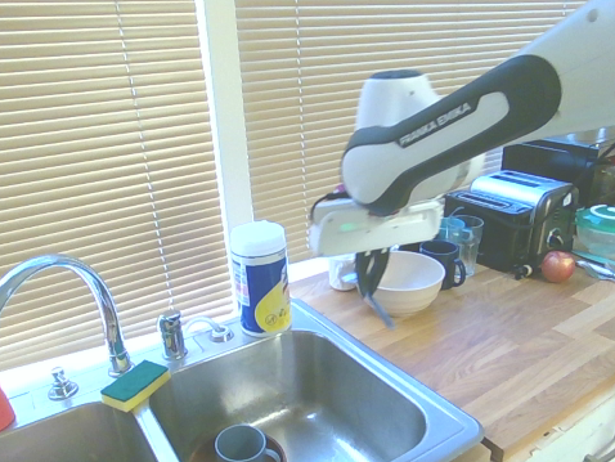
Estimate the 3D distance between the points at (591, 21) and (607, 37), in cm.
2.1
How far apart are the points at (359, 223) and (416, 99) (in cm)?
19.3
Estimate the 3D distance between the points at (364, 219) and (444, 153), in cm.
26.0
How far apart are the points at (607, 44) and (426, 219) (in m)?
0.40
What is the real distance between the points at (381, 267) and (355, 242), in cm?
7.9
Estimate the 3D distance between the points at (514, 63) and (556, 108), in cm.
5.0
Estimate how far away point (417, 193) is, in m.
0.55
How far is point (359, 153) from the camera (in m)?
0.55
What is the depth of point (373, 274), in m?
0.80
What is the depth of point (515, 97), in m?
0.41
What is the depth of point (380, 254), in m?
0.78
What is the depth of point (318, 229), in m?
0.71
